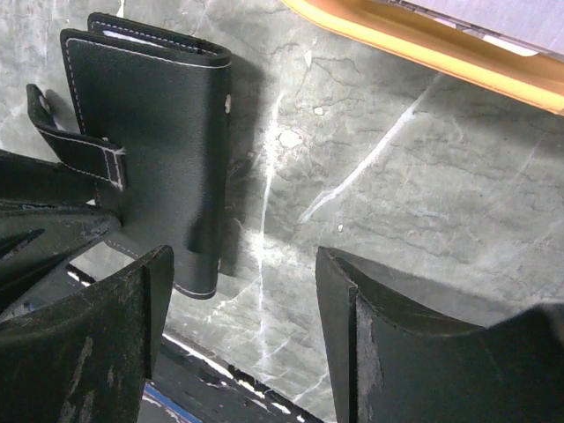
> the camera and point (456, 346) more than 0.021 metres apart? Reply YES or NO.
YES
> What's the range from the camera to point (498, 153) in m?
0.114 metres
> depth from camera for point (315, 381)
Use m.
0.185 metres
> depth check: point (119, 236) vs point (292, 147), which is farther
point (119, 236)
